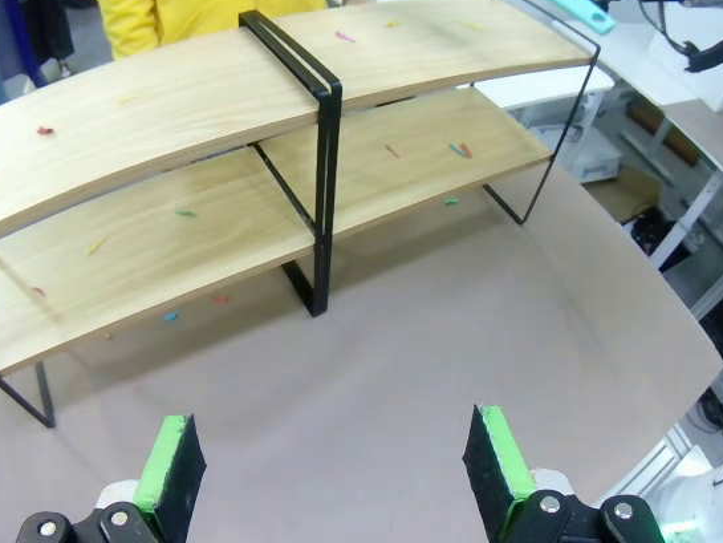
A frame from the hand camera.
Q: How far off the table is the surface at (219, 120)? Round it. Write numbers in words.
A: thirty-four centimetres
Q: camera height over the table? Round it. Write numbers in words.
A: fifty-nine centimetres
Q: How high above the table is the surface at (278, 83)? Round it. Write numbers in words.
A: thirty-four centimetres
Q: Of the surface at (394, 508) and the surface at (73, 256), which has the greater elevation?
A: the surface at (73, 256)
